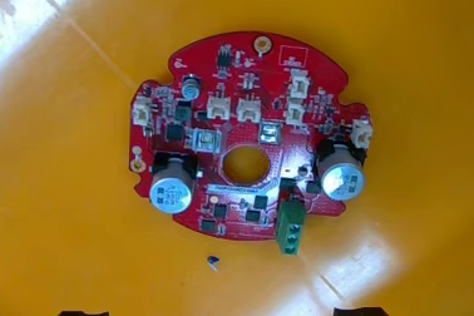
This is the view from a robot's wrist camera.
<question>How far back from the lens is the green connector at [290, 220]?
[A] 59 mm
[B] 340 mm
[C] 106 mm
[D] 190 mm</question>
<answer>D</answer>
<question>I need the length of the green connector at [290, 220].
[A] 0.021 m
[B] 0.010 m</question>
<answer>A</answer>
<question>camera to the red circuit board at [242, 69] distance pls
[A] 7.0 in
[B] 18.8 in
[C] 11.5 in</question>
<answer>A</answer>
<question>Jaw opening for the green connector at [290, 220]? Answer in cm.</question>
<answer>1.1 cm</answer>
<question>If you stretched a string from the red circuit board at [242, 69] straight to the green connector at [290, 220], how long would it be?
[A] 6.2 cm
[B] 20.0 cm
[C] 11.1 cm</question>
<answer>A</answer>
